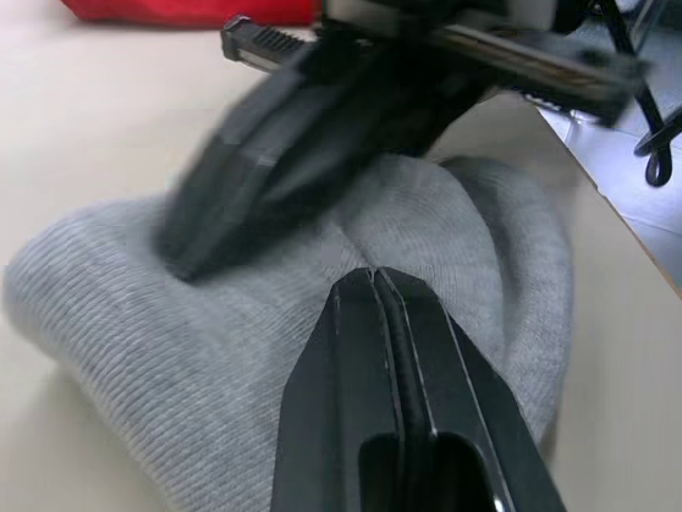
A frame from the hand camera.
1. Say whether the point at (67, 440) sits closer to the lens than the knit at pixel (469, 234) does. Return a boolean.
True
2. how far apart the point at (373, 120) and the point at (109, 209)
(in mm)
63
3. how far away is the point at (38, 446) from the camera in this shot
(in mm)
90
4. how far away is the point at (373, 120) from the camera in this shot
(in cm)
12
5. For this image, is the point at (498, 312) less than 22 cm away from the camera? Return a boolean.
True
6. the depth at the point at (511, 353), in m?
0.10
